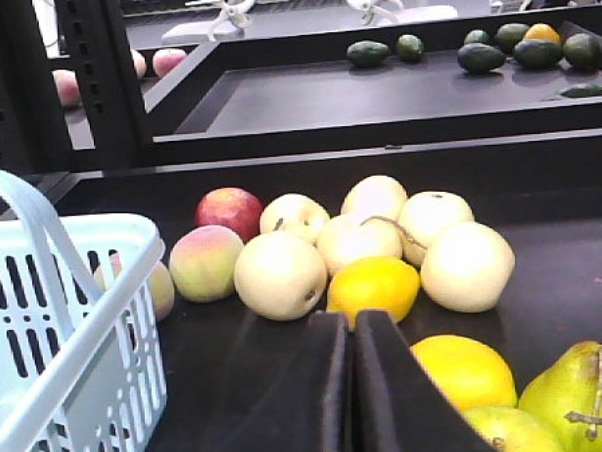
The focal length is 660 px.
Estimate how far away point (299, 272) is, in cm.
59.8
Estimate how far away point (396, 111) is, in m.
1.182
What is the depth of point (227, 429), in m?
0.507
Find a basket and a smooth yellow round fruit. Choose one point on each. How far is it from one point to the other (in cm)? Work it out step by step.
Basket: at (43, 393), depth ≈ 32.0 cm
Smooth yellow round fruit: at (373, 282), depth ≈ 57.5 cm
Offset across the image ≈ 17.0 cm
Depth offset = 57.5 - 32.0 = 25.5 cm
Straight-line distance = sqrt(offset across the image^2 + depth offset^2) = sqrt(17.0^2 + 25.5^2) = 30.6 cm
